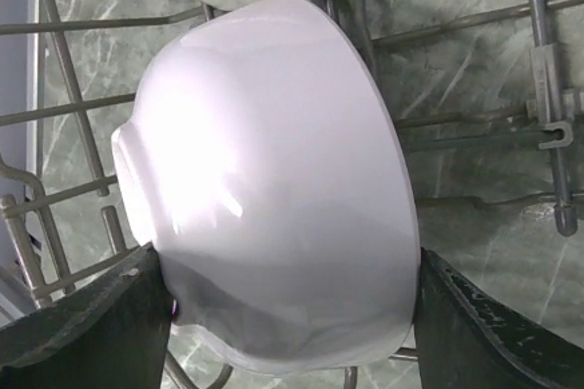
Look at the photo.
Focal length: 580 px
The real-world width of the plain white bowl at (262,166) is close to 66 mm.
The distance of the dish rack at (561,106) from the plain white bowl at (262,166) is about 98 mm.
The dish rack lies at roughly 169 mm from the camera.
